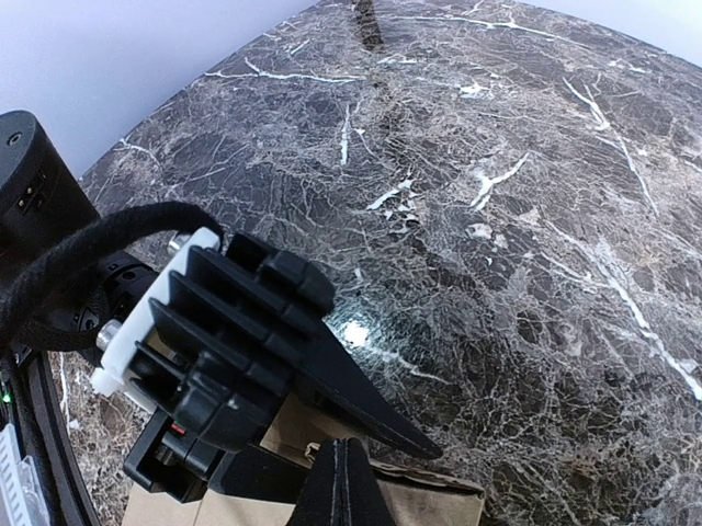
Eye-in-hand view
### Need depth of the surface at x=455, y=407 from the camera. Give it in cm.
The surface at x=455, y=407 sits about 18 centimetres away.

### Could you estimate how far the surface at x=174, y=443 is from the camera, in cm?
Close to 10 centimetres.

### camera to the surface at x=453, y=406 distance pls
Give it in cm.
Somewhere near 18 centimetres.

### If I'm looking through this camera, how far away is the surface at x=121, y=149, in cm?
About 45 centimetres.

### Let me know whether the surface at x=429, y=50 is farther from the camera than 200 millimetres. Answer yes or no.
Yes

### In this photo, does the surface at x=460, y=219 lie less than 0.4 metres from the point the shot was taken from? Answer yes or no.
Yes

